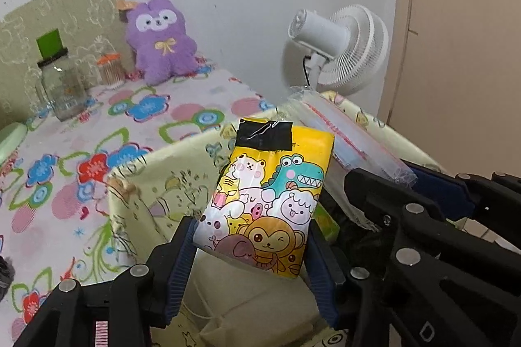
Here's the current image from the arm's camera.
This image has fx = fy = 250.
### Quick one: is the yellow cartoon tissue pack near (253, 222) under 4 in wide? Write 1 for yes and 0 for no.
1

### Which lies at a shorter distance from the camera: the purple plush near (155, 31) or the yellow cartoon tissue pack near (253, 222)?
yellow cartoon tissue pack

